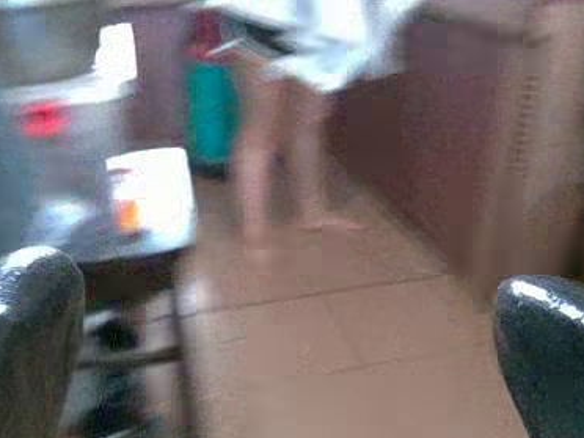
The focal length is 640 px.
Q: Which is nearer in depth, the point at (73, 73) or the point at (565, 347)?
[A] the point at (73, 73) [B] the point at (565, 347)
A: B
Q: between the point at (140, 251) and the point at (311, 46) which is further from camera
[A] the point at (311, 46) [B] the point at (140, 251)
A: A
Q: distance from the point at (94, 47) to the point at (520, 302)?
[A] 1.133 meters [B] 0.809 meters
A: B
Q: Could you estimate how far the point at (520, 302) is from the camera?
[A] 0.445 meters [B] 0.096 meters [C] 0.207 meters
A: B
